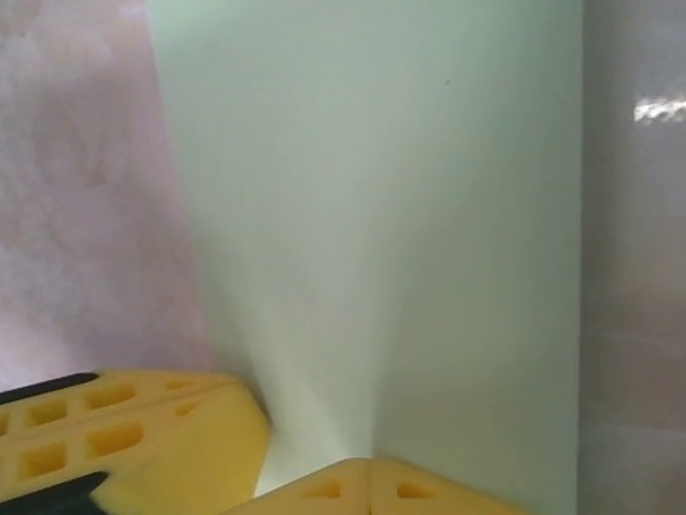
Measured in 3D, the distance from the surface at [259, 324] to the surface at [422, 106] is 6.0 centimeters.
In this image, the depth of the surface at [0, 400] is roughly 13.1 centimeters.
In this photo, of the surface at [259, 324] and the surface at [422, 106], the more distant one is the surface at [259, 324].
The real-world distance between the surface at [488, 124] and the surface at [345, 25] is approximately 2.7 centimeters.
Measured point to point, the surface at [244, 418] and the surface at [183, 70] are 7.0 centimeters apart.
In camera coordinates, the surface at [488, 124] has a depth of 8.1 centimeters.
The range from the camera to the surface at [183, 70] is 11.9 centimeters.
